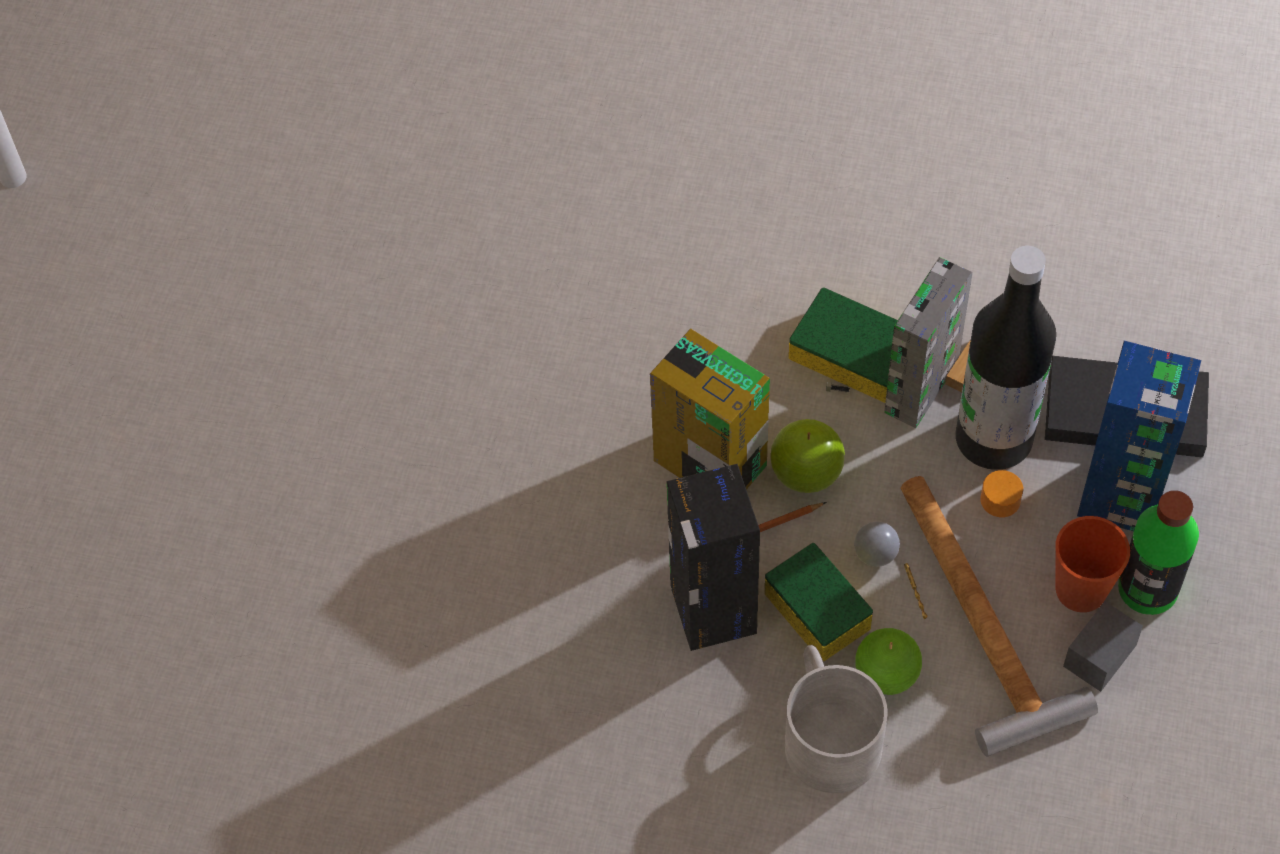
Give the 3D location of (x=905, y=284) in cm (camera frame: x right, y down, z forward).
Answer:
(27.0, -14.5, 245.1)

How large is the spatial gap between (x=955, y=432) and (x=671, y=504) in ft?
1.24

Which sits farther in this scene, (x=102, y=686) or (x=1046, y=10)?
(x=1046, y=10)

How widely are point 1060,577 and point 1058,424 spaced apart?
18.5cm

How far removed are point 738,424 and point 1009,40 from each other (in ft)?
2.16

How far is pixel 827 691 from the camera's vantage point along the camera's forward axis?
2187mm

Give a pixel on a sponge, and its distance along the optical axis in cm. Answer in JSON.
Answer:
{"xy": [818, 601], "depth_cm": 222.6}

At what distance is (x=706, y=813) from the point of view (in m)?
2.17

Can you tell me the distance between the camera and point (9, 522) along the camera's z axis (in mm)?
2338

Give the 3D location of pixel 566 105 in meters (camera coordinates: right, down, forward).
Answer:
(-0.079, -0.344, 2.582)

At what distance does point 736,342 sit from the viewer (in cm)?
242.1

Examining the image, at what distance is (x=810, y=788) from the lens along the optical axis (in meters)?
2.17

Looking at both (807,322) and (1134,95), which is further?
(1134,95)

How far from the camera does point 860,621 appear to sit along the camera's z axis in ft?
7.28

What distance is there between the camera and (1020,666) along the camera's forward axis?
2.21 meters

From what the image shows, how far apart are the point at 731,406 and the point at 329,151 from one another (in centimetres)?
61.5

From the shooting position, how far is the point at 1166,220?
8.145ft

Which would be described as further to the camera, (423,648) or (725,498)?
(423,648)
